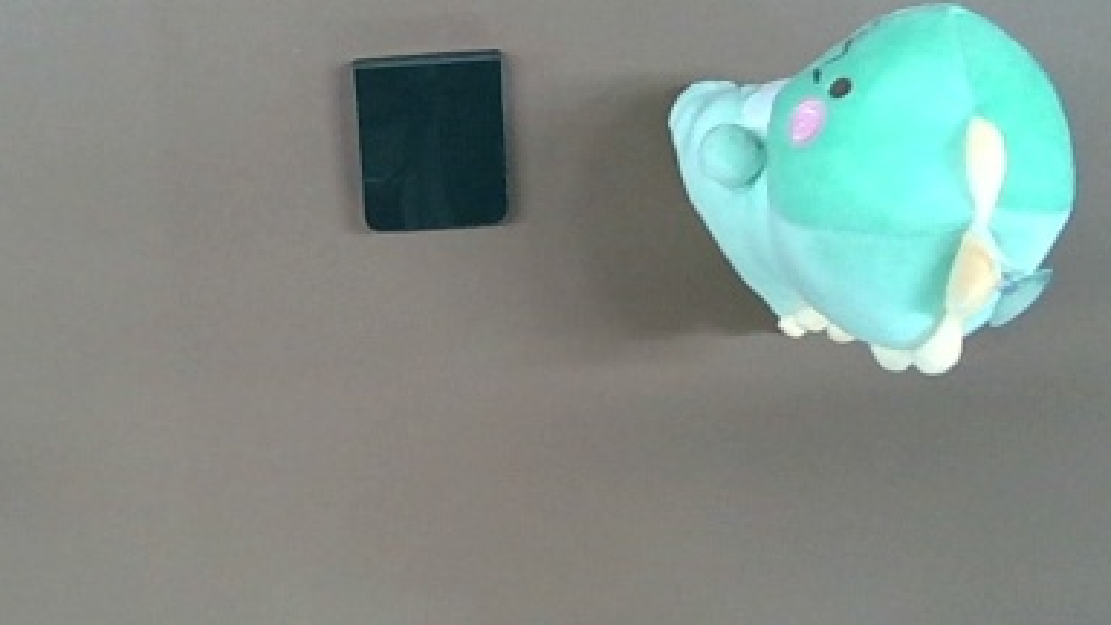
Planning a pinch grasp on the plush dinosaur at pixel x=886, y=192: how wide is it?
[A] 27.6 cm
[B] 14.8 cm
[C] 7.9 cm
B
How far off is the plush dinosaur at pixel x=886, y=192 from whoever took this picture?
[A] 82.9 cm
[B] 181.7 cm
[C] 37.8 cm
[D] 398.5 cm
C
